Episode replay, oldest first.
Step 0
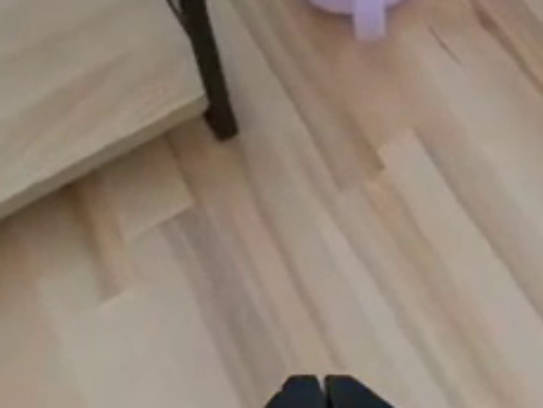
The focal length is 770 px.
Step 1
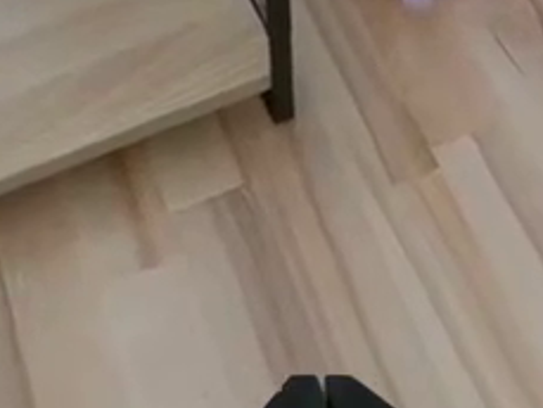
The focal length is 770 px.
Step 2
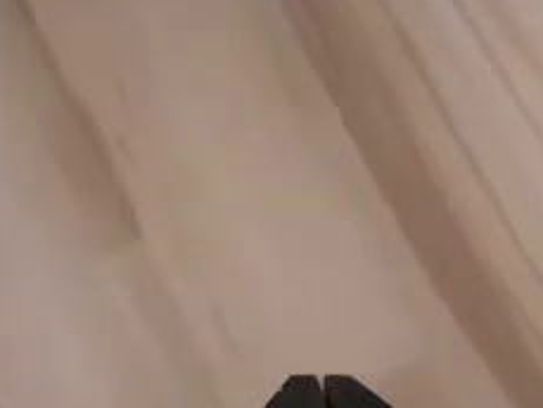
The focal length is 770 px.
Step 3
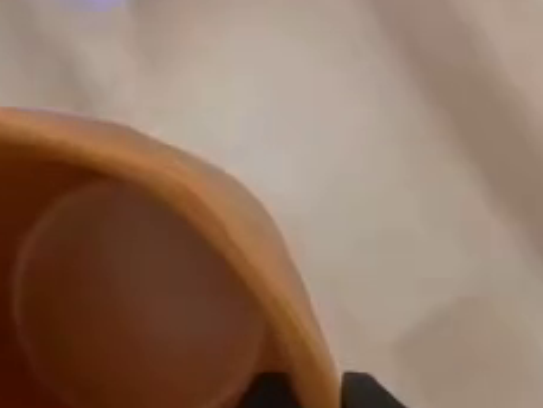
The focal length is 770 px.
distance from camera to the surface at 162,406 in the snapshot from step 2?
32 cm
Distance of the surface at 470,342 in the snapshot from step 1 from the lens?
36 cm
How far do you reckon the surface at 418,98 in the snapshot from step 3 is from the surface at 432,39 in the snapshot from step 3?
2 cm
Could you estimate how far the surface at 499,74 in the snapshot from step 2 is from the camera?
41 cm
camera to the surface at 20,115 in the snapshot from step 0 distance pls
40 cm
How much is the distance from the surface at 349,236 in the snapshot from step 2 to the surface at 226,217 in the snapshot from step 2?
6 cm
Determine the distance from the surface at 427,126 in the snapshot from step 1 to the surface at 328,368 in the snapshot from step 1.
14 cm
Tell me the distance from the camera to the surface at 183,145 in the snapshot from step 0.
43 cm
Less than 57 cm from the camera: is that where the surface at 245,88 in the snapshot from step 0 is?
yes
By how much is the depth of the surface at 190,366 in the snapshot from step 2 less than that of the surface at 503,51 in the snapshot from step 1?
10 cm
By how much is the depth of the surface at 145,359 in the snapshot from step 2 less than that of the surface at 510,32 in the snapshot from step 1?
11 cm
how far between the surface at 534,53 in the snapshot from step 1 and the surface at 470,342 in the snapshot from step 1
17 cm
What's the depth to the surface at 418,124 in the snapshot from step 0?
41 cm
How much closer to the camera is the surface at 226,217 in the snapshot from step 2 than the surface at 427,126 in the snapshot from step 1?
6 cm
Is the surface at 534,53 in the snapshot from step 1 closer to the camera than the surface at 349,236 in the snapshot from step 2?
no
